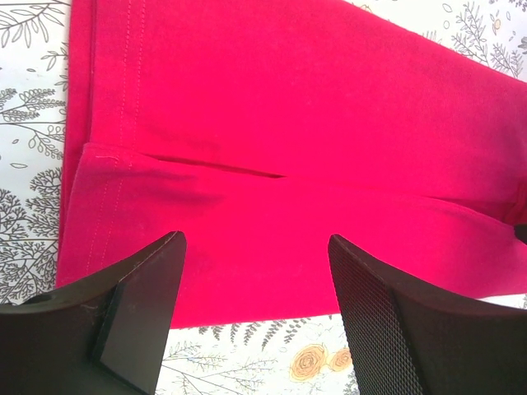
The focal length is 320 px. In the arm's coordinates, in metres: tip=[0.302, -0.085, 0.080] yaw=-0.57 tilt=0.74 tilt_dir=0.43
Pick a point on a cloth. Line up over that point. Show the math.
Cloth: pixel (282, 137)
Going straight down, the gripper lands at: (212, 205)
Gap right in the picture ≈ 0.046 m
Gap up in the picture ≈ 0.040 m
Picture right, in the arm's axes = (cos(yaw), sin(yaw)) = (cos(-0.57), sin(-0.57)) = (0.842, -0.540)
Picture up, in the arm's axes = (-sin(yaw), cos(yaw)) = (0.540, 0.842)
Move = gap right · picture right + gap up · picture up = 0.046 · (0.842, -0.540) + 0.040 · (0.540, 0.842) = (0.060, 0.009) m
Target = tip + move = (0.302, -0.085) + (0.060, 0.009) = (0.362, -0.076) m
Length of the move = √(0.060² + 0.009²) = 0.061 m
Lined up before moving (within 0.02 m)? 0.061 ≥ 0.02, so no
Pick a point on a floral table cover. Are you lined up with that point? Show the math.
Floral table cover: pixel (299, 355)
Going straight down, the gripper lands at: (212, 205)
Gap right in the picture ≈ 0.076 m
Gap up in the picture ≈ -0.148 m
Picture right, in the arm's axes = (cos(yaw), sin(yaw)) = (cos(-0.57), sin(-0.57)) = (0.842, -0.540)
Picture up, in the arm's axes = (-sin(yaw), cos(yaw)) = (0.540, 0.842)
Move = gap right · picture right + gap up · picture up = 0.076 · (0.842, -0.540) + (-0.148) · (0.540, 0.842) = (-0.016, -0.166) m
Target = tip + move = (0.302, -0.085) + (-0.016, -0.166) = (0.286, -0.251) m
Length of the move = √((-0.016)² + (-0.166)²) = 0.167 m
Lined up (within 0.02 m)? 0.167 ≥ 0.02, so no
